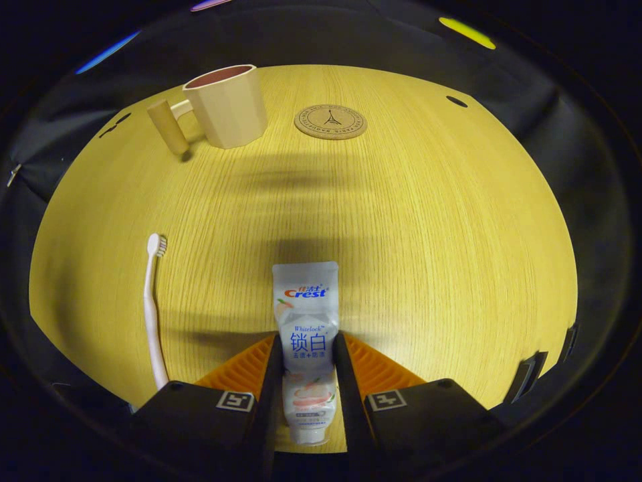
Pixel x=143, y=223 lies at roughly 17.5 cm from the camera.
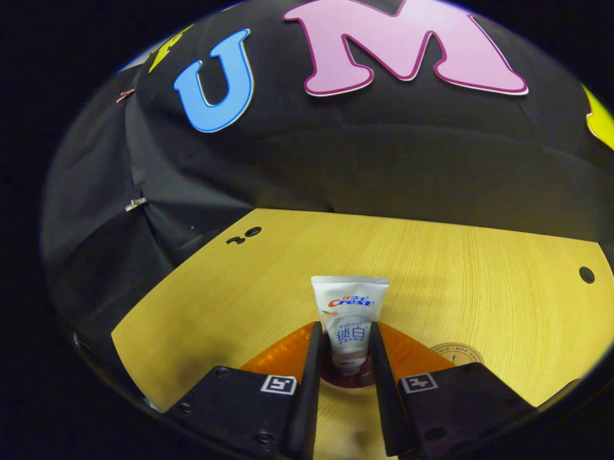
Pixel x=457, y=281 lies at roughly 24.2 cm from the camera.
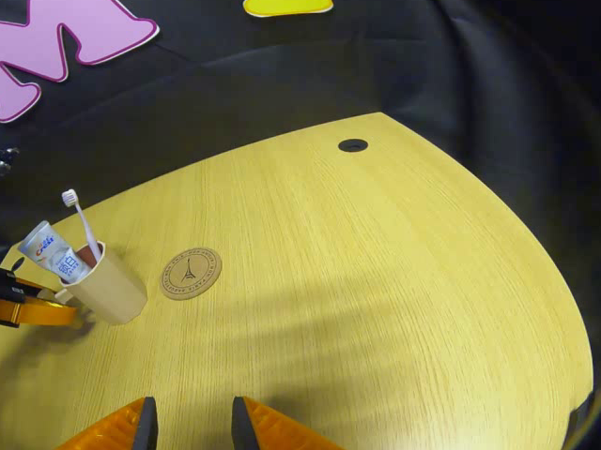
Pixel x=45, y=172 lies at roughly 48.1 cm from the camera.
